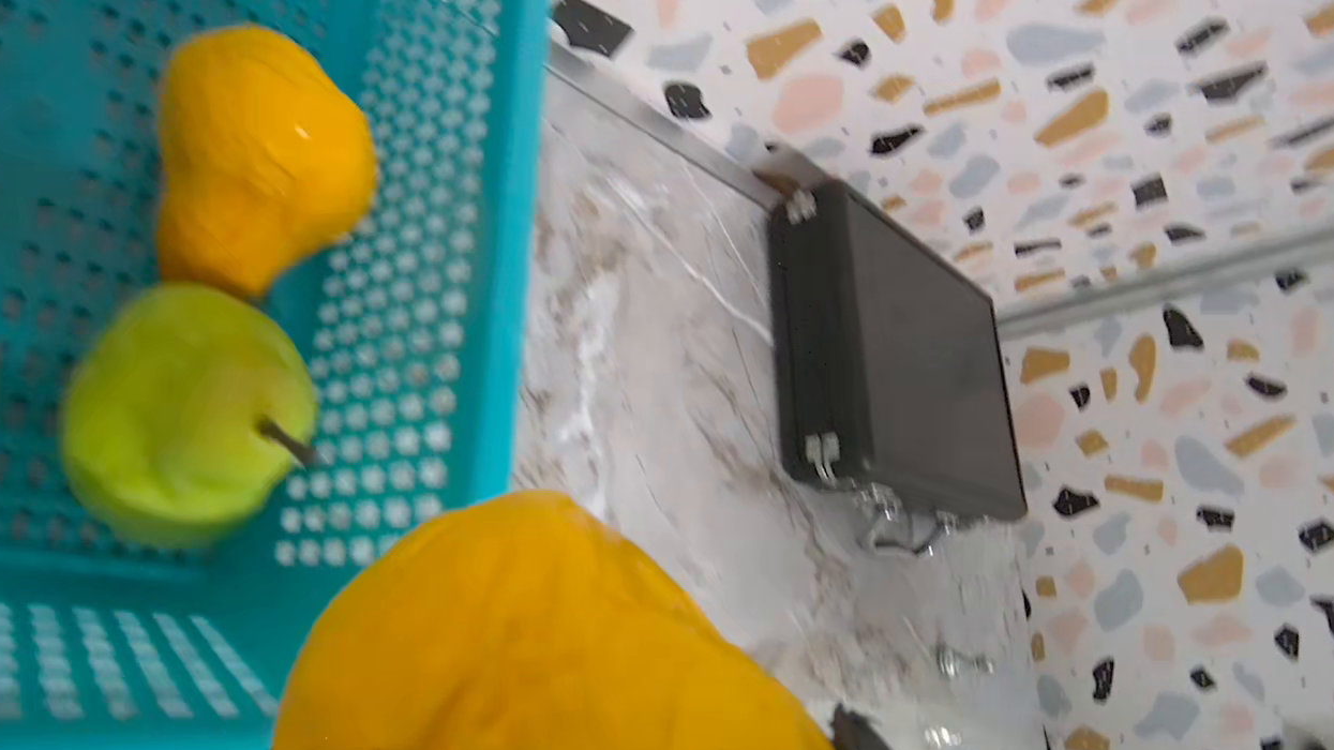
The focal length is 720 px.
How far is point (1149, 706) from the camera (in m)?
0.713
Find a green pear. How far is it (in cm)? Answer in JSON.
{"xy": [181, 416], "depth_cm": 18.8}
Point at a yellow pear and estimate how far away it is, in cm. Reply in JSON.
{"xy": [559, 741], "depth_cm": 7.5}
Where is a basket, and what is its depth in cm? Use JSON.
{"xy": [526, 15], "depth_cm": 26.1}
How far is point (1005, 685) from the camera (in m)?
0.677
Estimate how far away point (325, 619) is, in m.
0.088
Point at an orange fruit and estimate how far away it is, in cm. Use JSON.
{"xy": [258, 163], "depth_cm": 23.1}
